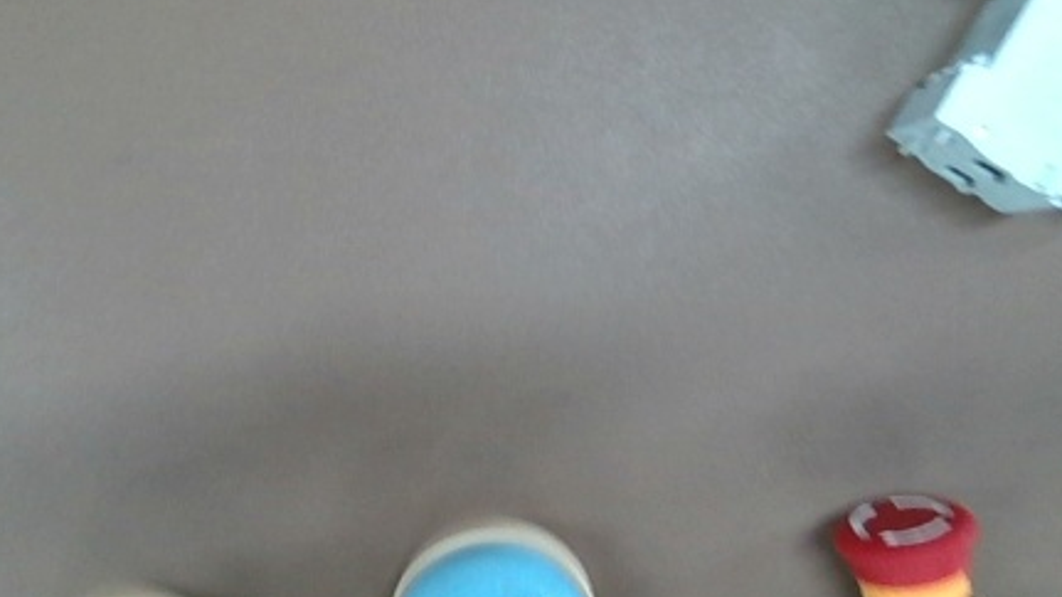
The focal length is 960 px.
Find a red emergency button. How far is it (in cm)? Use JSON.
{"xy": [898, 539], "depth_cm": 26.0}
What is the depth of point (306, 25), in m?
0.275
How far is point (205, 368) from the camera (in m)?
0.287
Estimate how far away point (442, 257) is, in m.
0.282
